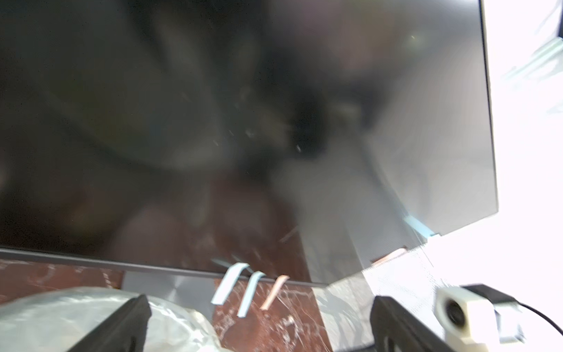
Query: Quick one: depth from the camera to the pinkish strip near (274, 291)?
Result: 43.4 cm
